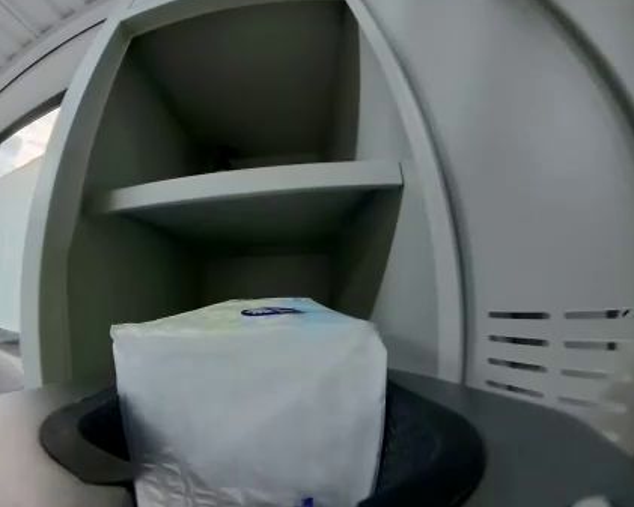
Can you tell how far pixel (381, 280) is from the camera (mm)? Roughly is fine. Say it as you would aloud. Two hundred thirty-three millimetres
Estimate depth: pixel (164, 44). Use mm. Roughly is fine. Say it as you would aloud. One hundred eighty millimetres
camera distance: pixel (151, 245) less than pixel (295, 68)? Yes or no? Yes
Tell me if pixel (166, 142) is beyond 100 millimetres from the camera. Yes or no? Yes
Find the distance between pixel (97, 220) and the camera. Use mm. Roughly is fine. Say it as you would aloud. One hundred forty-two millimetres
Tell me the distance from the camera to pixel (100, 328). Use mm. Roughly is fine. Say it as you would aloud. One hundred forty millimetres
Give me the direct distance from pixel (166, 142) to pixel (381, 280). Use mm. Roughly is fine. Say it as you would aloud. Three hundred sixty-one millimetres
